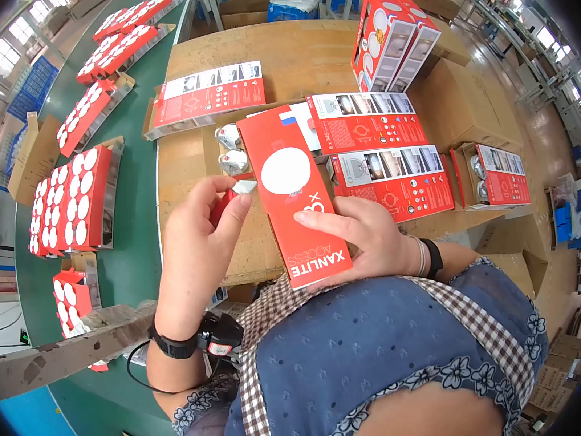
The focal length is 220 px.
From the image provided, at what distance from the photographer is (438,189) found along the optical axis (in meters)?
0.48

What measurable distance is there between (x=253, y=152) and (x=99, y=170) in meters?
0.59

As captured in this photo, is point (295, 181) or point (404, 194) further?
point (404, 194)

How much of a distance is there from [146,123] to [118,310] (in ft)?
1.75

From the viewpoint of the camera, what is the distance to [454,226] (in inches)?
21.25

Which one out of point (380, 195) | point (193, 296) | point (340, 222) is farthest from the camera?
point (380, 195)

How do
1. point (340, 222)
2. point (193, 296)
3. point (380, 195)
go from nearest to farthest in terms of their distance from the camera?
point (193, 296) < point (340, 222) < point (380, 195)

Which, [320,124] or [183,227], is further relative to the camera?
[320,124]

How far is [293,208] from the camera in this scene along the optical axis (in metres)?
0.21

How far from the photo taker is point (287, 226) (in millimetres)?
208

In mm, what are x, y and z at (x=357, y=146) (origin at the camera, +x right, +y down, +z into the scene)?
(160, -170, 494)

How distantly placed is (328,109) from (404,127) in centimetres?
21.6

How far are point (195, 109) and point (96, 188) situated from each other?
378 millimetres

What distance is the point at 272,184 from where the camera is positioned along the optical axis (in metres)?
0.21

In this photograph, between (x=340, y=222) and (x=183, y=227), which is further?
(x=340, y=222)

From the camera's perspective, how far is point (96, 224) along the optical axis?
455 mm

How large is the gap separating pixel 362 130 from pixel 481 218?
512mm

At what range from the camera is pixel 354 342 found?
6.40 inches

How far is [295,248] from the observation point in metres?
0.20

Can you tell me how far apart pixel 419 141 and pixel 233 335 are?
0.60m

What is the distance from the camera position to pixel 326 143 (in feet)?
1.63

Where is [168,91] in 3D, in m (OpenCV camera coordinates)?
(-0.358, -0.377, 0.512)

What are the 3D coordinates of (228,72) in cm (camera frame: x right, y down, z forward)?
(-17.4, -42.1, 52.6)
